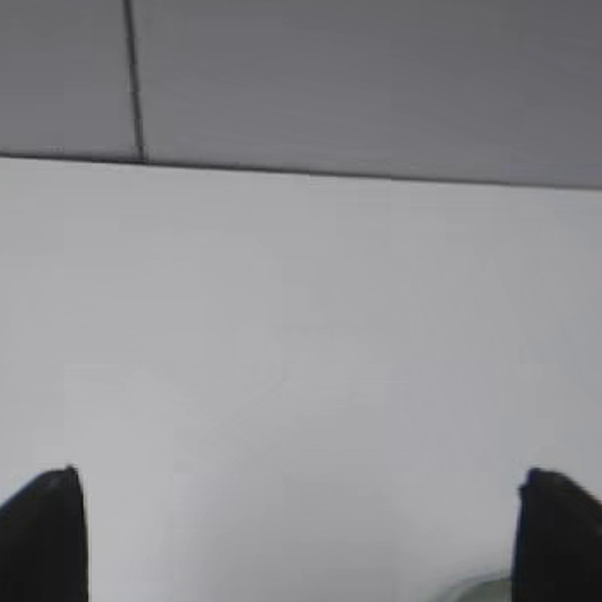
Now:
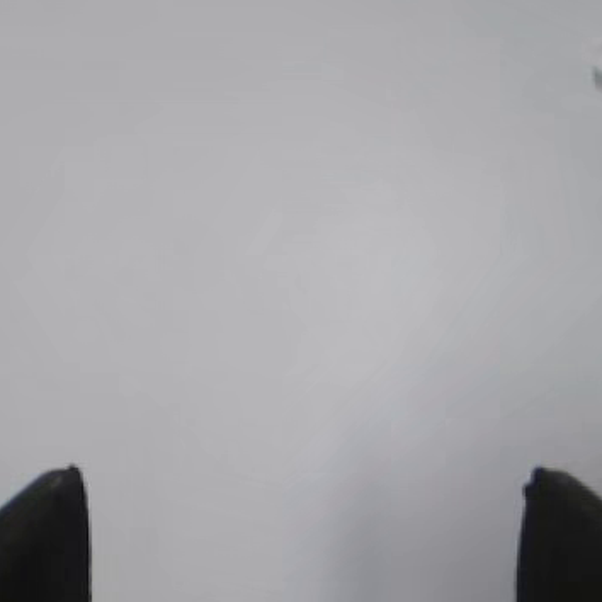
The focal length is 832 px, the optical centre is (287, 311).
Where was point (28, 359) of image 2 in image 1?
out of view
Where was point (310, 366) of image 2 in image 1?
out of view
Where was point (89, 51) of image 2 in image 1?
out of view
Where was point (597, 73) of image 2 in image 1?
out of view
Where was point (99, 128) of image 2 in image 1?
out of view
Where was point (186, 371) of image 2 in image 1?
out of view
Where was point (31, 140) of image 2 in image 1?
out of view
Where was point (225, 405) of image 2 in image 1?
out of view
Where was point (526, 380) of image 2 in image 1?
out of view
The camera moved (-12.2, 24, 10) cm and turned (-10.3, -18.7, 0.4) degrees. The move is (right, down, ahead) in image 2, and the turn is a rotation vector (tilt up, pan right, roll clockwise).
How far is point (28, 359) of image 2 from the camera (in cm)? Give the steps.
Same point in image 1: out of view, so can't triangulate
Estimated depth ≈ 37.9 cm
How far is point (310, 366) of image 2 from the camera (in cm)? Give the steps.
Same point in image 1: out of view, so can't triangulate
Estimated depth ≈ 35.5 cm
